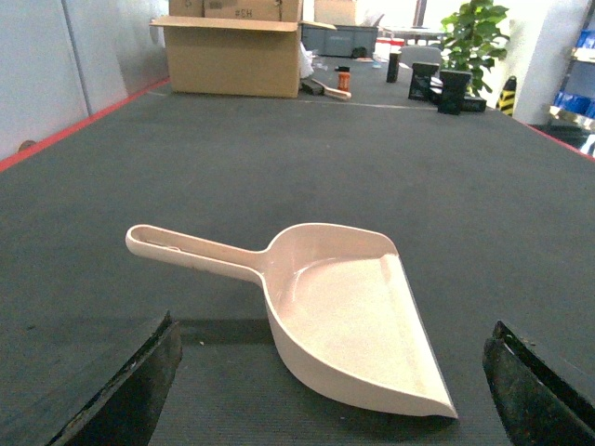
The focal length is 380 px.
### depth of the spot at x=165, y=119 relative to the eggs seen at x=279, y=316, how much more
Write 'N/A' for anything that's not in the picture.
N/A

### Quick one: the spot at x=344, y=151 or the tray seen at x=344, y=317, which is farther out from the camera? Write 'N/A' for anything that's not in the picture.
the spot at x=344, y=151

